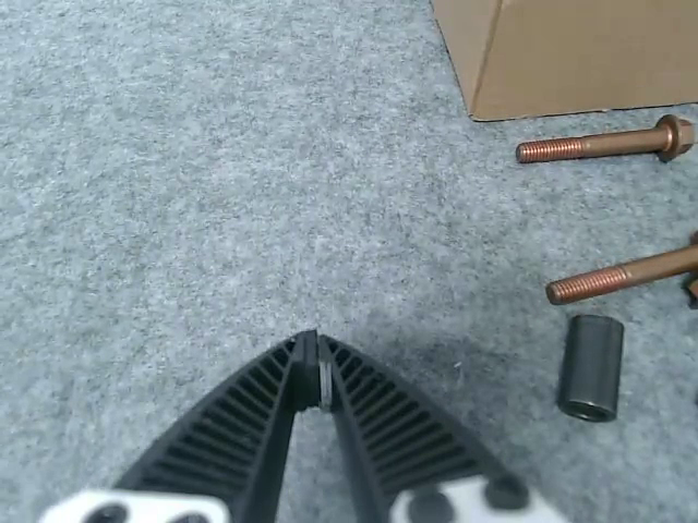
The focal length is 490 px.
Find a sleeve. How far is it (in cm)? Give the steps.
Position in the image: (589, 365)
Endpoints: (585, 419), (594, 315)
Apparent size = √((594 − 585)² + (419 − 315)²) = 104 px
Real size ≈ 3.6 cm
Depth = focal length × real size ÷ apparent size = 490 × 3.6 ÷ 104 = 17.0 cm
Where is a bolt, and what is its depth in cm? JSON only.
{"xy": [600, 143], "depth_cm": 22.3}
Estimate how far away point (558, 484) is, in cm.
16.3
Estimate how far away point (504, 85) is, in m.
0.23
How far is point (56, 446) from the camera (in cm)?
17.1
